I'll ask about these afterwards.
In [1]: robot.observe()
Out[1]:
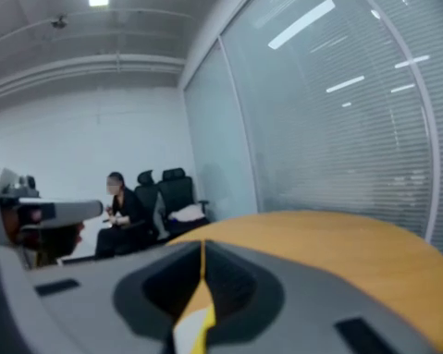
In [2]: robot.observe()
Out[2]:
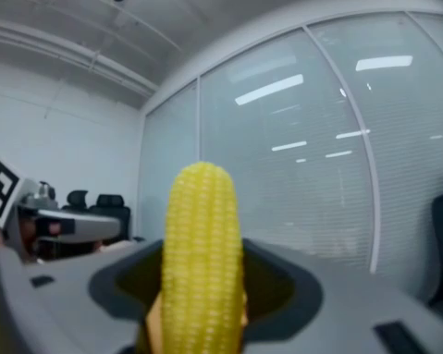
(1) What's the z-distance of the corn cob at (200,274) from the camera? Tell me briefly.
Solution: Looks like 0.07 m.
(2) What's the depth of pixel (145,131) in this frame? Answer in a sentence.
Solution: The depth is 1.77 m.
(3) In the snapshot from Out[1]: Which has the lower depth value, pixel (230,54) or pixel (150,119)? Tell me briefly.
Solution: Closer: pixel (230,54)
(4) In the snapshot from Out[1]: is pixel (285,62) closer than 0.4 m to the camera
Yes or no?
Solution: No
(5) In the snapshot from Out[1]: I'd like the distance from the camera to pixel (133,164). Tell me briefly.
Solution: Looks like 1.74 m.
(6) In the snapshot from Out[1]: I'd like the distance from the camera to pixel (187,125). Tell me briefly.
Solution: Maybe 2.13 m.
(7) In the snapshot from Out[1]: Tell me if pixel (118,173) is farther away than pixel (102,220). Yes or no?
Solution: No
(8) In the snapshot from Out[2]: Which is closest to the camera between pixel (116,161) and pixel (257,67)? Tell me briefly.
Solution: Pixel (257,67), I think.
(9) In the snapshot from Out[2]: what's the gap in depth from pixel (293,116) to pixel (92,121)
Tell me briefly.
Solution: By about 0.57 m.
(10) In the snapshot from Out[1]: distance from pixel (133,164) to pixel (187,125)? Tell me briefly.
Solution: About 1.05 m.
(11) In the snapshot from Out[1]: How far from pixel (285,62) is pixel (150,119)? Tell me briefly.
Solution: Roughly 1.93 m.
